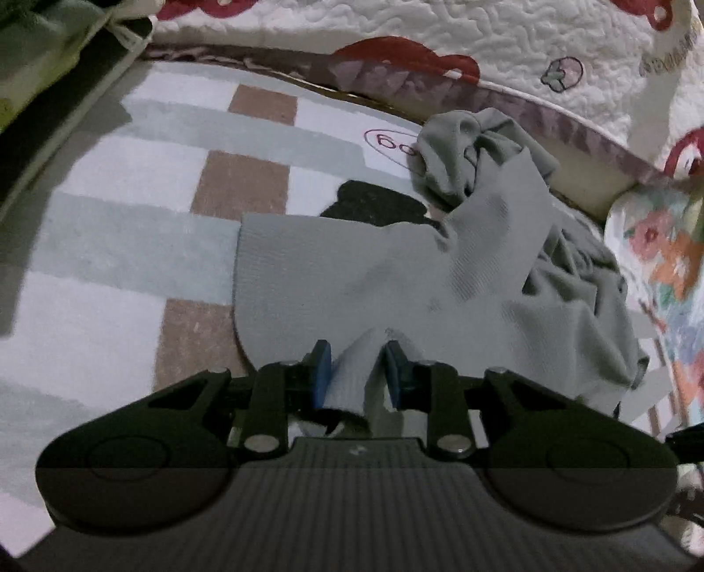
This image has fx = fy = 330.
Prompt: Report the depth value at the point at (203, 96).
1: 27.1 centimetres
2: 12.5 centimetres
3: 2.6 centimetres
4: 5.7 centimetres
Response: 1

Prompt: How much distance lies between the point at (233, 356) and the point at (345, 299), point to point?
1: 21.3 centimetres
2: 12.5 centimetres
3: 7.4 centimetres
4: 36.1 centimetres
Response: 3

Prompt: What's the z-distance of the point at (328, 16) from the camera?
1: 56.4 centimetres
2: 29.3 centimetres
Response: 2

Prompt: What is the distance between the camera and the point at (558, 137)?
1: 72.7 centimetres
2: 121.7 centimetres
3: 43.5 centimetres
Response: 3

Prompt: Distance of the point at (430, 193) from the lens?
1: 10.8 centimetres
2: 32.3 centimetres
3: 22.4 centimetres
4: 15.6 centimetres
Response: 2

